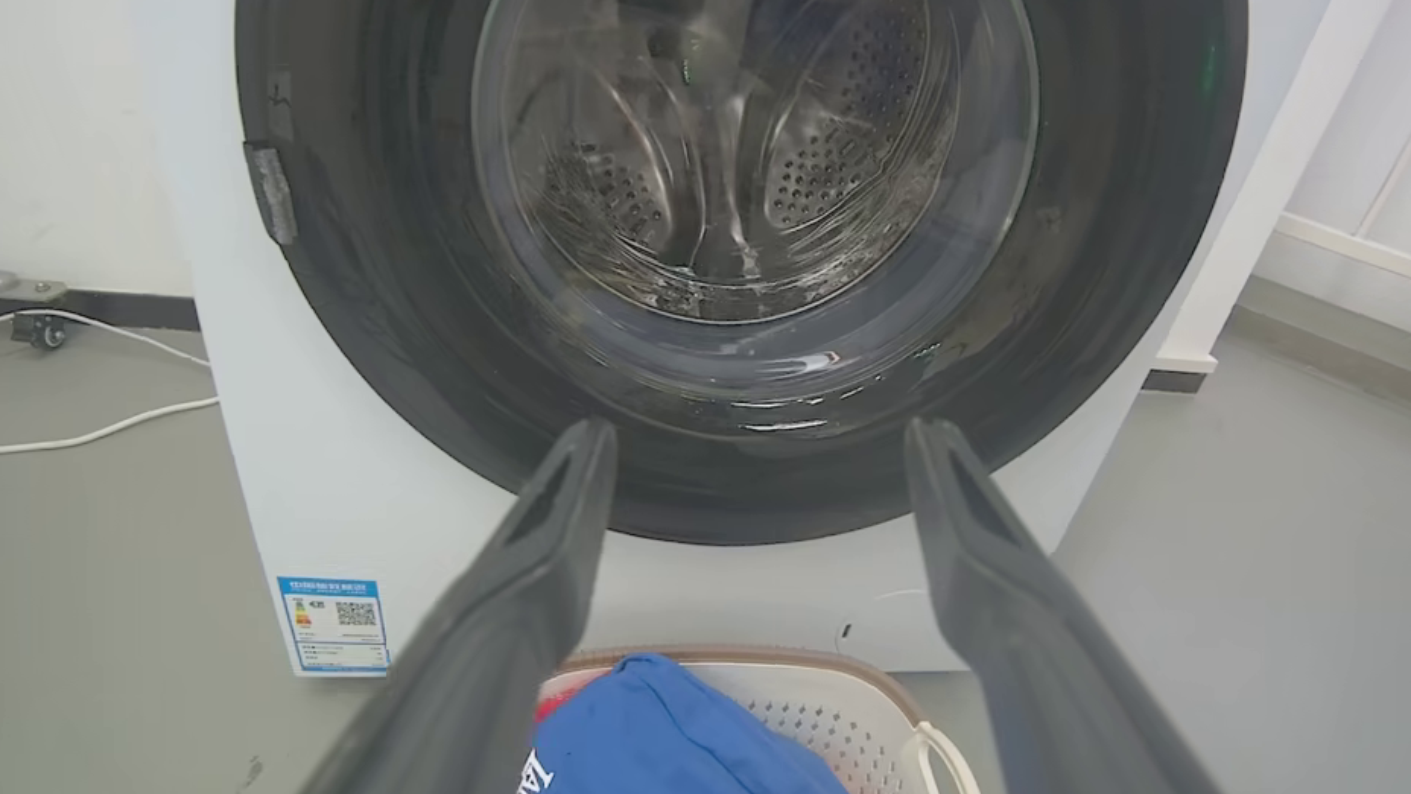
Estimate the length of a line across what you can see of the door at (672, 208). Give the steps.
True size ≈ 48.7 cm
Endpoints: (260, 208), (1209, 208)
Apparent size = 1209 − 260 = 949 px
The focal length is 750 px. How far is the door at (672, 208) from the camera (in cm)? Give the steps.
Depth = focal length × true size ÷ apparent size = 750 × 48.7 ÷ 949 = 38.5 cm
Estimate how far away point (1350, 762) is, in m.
0.73
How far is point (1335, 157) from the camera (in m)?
1.66
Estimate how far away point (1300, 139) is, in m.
1.14
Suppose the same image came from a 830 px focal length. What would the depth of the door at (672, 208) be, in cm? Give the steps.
Depth = focal length × true size ÷ apparent size = 830 × 48.7 ÷ 949 = 42.6 cm
